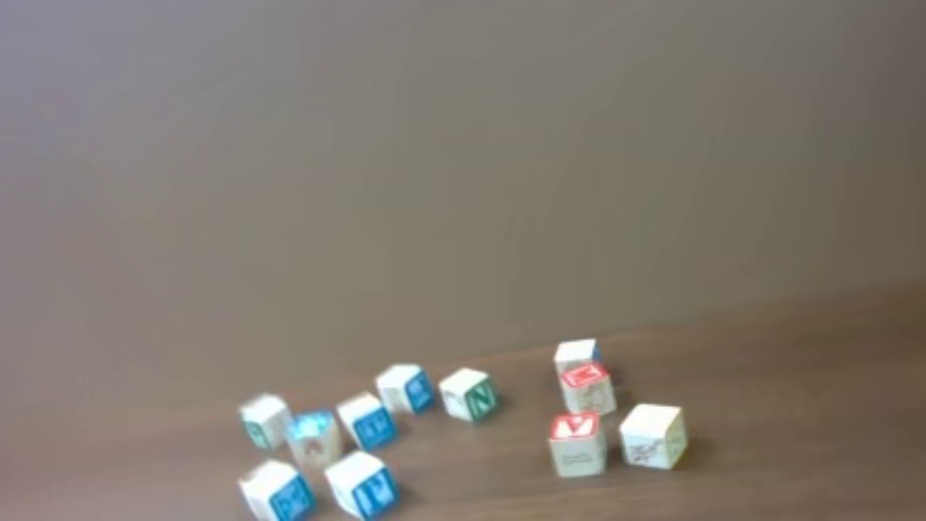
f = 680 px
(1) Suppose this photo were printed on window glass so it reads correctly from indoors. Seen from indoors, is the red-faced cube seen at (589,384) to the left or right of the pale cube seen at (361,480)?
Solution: Right.
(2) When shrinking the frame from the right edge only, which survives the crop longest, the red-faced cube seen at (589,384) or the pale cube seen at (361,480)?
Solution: The pale cube.
